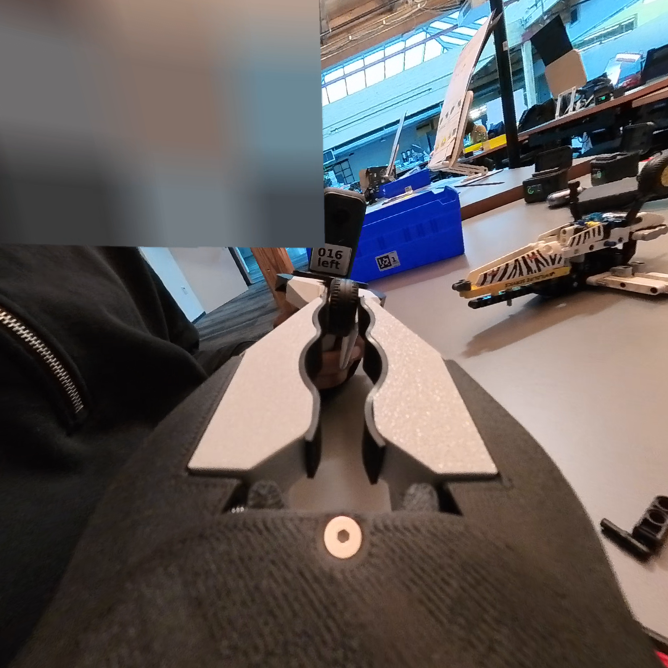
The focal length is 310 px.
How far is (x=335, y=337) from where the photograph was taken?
27.4 centimetres

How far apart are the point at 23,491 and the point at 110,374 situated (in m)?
0.075

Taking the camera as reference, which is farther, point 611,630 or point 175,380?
point 175,380

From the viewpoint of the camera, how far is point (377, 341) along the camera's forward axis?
0.333ft

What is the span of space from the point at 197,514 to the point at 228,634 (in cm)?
2.1

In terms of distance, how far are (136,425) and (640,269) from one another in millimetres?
443

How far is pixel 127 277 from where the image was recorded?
0.278m

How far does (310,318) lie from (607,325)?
0.867 feet

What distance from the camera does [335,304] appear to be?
0.144m

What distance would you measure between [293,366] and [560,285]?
31.7 centimetres

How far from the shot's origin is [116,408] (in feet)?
0.683

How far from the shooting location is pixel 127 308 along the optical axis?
241 millimetres

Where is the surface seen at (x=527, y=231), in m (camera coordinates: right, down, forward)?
(0.333, -0.178, 0.509)

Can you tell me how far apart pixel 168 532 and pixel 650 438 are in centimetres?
22.1

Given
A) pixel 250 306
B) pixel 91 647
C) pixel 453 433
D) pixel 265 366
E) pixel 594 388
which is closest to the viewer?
pixel 91 647

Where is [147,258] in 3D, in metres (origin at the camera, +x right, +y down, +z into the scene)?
(-2.299, -0.958, 3.860)

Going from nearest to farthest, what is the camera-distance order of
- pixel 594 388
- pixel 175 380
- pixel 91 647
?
pixel 91 647
pixel 594 388
pixel 175 380

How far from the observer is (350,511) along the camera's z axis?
0.623 ft

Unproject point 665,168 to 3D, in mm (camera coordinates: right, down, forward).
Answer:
(262, -132, 229)

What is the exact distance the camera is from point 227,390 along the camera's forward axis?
0.084 meters

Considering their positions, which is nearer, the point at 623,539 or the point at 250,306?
the point at 623,539

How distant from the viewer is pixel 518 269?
28.1 centimetres

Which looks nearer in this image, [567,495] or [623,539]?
[567,495]
